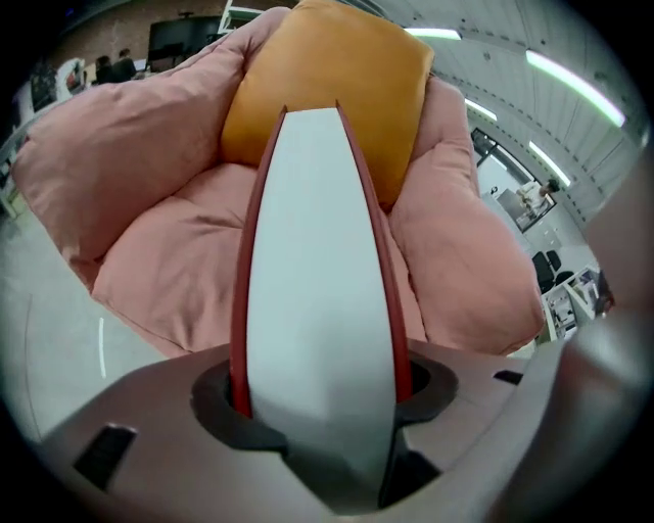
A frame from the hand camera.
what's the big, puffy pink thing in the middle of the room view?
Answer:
a padded armchair or small sofa
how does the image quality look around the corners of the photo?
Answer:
the corners are black and the view is curved, like a fisheye lens.
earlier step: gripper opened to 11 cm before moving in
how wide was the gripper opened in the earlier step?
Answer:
it was opened to 11 cm.
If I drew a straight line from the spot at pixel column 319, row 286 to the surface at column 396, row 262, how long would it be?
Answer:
approximately 209 mm
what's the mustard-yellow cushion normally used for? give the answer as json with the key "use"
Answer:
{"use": "resting or leaning against for comfort"}
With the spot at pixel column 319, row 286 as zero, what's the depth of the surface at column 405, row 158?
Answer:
approximately 195 mm
